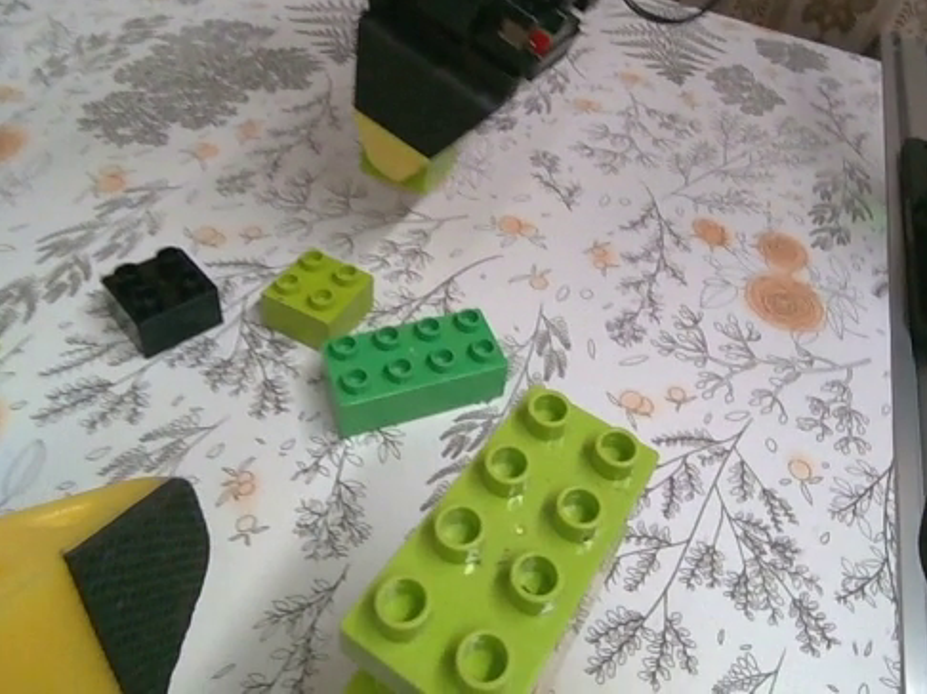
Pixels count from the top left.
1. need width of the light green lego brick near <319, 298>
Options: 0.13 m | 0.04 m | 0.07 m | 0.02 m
0.04 m
